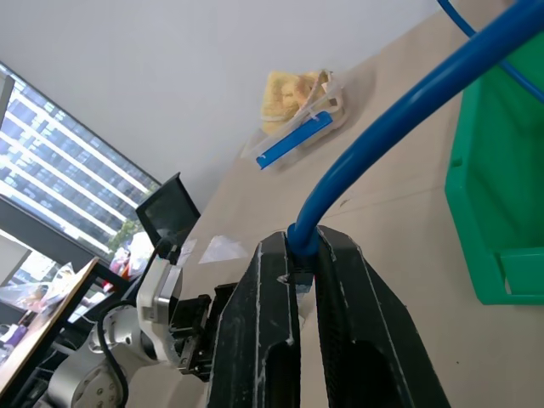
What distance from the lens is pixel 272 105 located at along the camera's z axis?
553mm

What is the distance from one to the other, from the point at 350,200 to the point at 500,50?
31.5cm

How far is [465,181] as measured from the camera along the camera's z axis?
16.5cm

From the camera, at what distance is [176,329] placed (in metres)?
0.284

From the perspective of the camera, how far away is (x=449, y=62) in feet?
0.185

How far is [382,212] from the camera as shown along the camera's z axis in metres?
0.312

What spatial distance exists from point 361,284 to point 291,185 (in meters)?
0.438

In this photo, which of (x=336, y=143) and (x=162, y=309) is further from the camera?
(x=336, y=143)

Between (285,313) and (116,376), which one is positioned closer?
(285,313)

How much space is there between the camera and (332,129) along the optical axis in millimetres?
516

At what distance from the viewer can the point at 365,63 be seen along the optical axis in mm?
596

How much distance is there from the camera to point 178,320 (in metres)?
0.287

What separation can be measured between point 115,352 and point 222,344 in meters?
0.297

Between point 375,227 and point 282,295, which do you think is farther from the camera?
point 375,227

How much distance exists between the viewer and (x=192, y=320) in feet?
0.941

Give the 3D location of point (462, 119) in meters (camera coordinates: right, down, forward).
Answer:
(0.114, -0.050, 0.195)

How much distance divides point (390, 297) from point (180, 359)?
27.0 cm

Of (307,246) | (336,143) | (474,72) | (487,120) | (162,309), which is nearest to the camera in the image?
(474,72)

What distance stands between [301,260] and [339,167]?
0.029 meters

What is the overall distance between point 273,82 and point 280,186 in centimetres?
16.7

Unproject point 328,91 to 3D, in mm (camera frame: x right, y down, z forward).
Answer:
(85, -157, 469)

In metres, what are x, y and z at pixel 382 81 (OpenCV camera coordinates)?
(0.170, -0.182, 0.496)

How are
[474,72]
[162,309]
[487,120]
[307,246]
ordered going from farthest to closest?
[162,309]
[487,120]
[307,246]
[474,72]
